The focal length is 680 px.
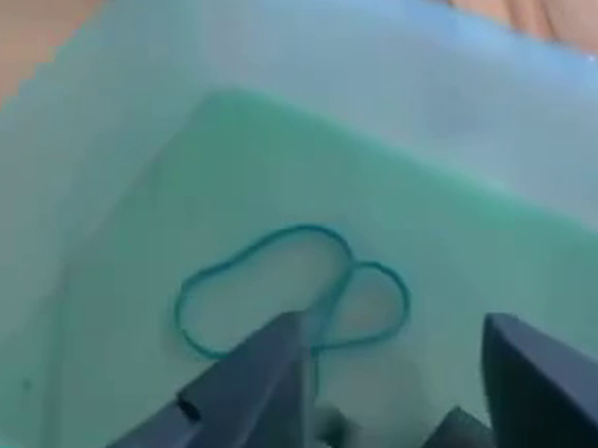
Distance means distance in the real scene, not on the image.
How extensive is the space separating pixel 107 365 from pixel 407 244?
11.3 cm

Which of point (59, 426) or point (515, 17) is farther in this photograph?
point (515, 17)

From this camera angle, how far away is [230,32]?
0.892 feet

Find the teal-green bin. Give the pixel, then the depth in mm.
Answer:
(369, 176), 270 mm

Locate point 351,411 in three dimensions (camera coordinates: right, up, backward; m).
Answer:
(0.017, -0.060, -0.215)

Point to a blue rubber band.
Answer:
(288,286)

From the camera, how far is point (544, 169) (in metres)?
0.259

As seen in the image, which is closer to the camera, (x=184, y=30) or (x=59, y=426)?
(x=59, y=426)

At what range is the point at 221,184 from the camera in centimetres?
26.6

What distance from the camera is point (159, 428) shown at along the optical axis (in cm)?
6.9

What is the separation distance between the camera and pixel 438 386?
0.220 metres

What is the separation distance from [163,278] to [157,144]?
2.38 inches

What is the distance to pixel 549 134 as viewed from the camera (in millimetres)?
244

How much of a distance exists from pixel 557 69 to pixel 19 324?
198 mm

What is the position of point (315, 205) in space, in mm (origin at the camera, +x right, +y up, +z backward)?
(7, 7, -261)

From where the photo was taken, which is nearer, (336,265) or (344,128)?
(336,265)

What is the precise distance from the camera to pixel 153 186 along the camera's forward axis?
26.5 centimetres

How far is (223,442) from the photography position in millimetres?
65

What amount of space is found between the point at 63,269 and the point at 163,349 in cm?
4.9
